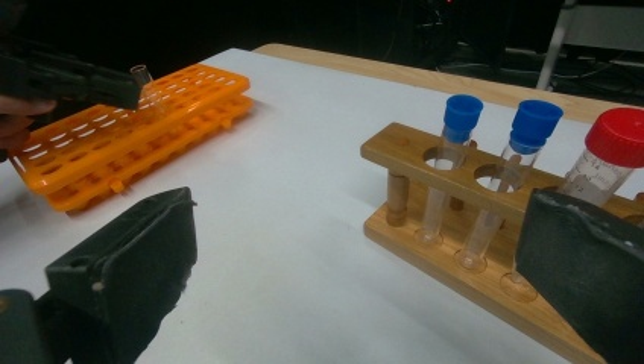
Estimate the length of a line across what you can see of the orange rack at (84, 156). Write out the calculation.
True size ≈ 23.5 cm
Edge pixels: (27, 185), (247, 80)
Size in pixels = sqrt((247 - 27)^2 + (185 - 80)^2) = 244 px
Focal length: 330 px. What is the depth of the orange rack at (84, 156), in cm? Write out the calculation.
Distance from the camera = focal length * true size / size in pixels = 330 * 23.5 / 244 = 31.8 cm
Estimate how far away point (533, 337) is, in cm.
18.4
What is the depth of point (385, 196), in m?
0.286
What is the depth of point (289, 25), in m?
1.571
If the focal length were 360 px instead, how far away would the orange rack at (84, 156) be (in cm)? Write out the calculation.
Distance from the camera = focal length * true size / size in pixels = 360 * 23.5 / 244 = 34.7 cm
